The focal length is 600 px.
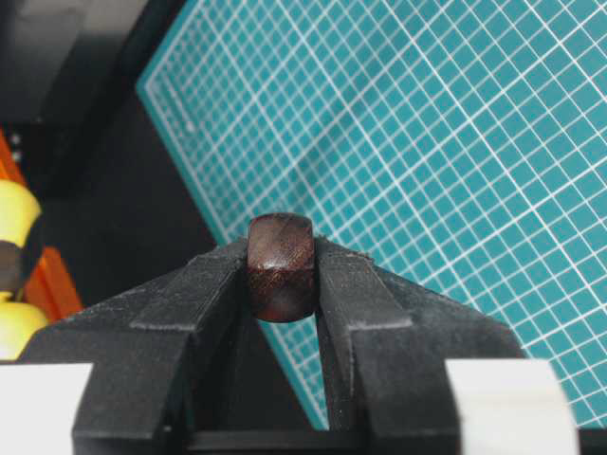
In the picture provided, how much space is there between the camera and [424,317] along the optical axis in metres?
0.086

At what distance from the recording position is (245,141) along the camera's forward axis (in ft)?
1.326

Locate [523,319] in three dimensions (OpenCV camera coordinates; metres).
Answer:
(0.111, 0.046, 0.289)

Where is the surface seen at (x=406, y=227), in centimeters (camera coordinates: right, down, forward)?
(6.2, 0.2, 32.7)

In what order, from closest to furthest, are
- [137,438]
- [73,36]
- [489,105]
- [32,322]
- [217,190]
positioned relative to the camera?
[137,438] < [32,322] < [489,105] < [217,190] < [73,36]

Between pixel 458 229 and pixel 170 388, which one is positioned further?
pixel 458 229

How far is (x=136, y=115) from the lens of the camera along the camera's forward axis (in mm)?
484

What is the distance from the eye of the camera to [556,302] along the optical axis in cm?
27.8

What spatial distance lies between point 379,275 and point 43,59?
0.497 metres

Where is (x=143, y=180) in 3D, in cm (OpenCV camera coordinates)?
(-12.0, -3.5, 48.7)

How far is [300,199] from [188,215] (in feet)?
0.370

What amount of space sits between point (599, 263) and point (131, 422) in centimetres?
25.1

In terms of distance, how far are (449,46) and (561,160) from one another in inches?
3.15

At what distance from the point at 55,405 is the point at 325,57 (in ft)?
1.025

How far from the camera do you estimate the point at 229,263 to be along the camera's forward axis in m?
0.123

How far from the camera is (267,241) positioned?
0.442 feet

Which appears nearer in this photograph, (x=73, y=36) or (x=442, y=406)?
(x=442, y=406)

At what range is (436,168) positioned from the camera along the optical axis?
0.312 m

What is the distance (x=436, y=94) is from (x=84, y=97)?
12.94 inches

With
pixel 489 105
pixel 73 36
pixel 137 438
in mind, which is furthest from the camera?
pixel 73 36

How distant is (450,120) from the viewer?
1.000 ft

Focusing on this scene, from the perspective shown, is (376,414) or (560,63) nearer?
(376,414)

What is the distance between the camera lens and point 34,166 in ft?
1.890
